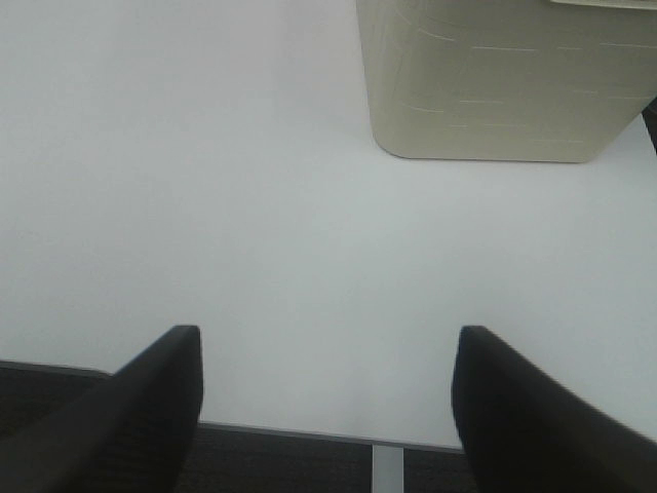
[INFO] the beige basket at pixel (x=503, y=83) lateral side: right
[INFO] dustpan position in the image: not in this picture
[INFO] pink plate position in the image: not in this picture
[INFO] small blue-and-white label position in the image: not in frame
